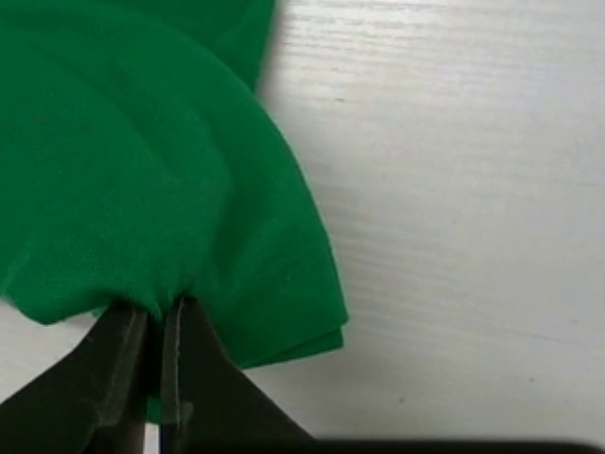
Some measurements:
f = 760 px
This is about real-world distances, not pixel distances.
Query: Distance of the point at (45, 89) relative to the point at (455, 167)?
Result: 0.132 meters
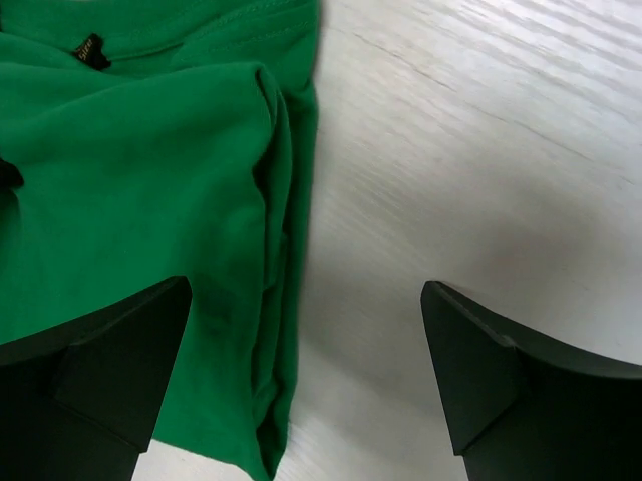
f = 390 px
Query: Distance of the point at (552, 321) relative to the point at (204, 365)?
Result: 0.139 meters
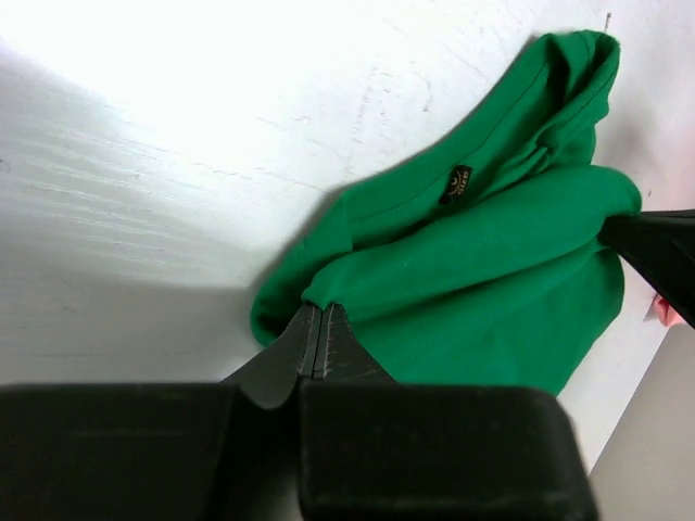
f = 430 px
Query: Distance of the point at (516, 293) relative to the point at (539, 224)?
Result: 0.036 meters
